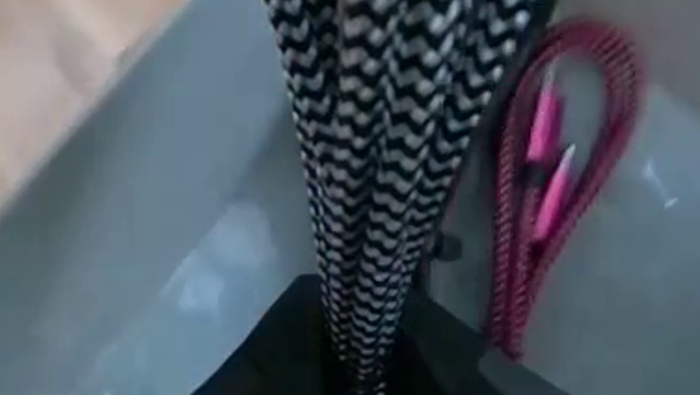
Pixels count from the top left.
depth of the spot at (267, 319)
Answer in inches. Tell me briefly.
3.3 in, roughly.

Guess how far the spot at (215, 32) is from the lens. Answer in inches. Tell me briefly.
I'd estimate 6.7 in.

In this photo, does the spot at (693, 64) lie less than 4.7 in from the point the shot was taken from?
No.

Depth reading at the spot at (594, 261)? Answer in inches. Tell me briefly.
Depth: 6.5 in.

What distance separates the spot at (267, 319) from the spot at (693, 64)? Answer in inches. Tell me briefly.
The distance is about 5.8 in.

